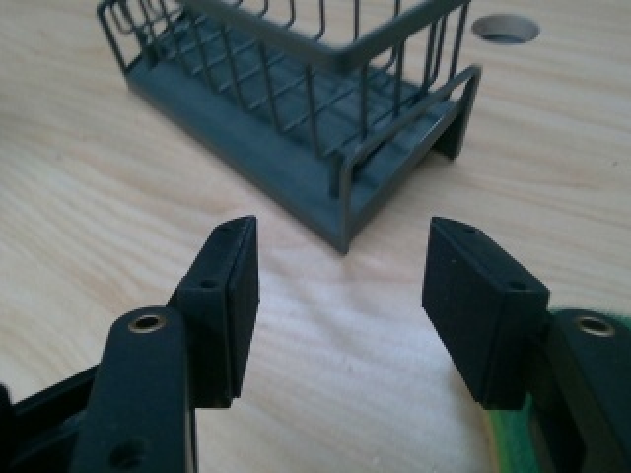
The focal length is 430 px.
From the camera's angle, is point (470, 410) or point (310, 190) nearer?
point (470, 410)

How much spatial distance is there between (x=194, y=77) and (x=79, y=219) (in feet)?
0.388

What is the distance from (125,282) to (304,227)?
0.094 m

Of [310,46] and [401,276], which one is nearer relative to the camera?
[310,46]

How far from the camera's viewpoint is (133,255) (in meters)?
0.221

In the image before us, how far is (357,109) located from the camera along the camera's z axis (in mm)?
234

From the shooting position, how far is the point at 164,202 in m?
0.243

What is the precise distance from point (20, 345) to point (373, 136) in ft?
0.610

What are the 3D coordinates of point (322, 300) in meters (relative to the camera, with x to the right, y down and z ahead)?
(0.003, 0.029, 0.195)

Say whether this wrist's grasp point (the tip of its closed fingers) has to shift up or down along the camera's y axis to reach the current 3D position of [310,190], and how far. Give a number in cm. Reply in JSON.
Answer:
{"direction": "up", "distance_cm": 3.0}

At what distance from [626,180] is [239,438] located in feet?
0.751

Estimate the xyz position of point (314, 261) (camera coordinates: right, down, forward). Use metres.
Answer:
(-0.001, 0.012, 0.209)

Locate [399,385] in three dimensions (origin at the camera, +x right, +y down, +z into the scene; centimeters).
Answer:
(3.3, 5.9, 17.0)

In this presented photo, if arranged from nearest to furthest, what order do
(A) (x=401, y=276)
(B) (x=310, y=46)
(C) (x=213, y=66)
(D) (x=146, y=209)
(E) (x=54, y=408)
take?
1. (E) (x=54, y=408)
2. (B) (x=310, y=46)
3. (A) (x=401, y=276)
4. (D) (x=146, y=209)
5. (C) (x=213, y=66)

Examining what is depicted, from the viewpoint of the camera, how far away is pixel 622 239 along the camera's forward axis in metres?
0.204

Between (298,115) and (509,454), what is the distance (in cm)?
18.9

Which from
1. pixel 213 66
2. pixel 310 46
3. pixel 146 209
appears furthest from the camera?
pixel 213 66

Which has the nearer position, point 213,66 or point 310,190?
point 310,190

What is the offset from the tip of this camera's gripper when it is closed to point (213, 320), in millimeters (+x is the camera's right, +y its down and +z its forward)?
(-24, 8, -38)

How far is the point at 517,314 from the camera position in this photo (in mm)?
73

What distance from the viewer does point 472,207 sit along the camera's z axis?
0.731 feet

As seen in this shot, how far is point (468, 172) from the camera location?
23.9 centimetres

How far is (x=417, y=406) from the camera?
6.46 inches

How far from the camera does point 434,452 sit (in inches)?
6.06

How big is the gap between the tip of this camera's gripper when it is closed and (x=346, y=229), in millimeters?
86

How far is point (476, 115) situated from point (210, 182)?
17.0 cm

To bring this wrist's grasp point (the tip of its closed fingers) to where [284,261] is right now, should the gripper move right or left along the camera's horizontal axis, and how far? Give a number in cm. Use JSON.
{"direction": "left", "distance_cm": 2.2}
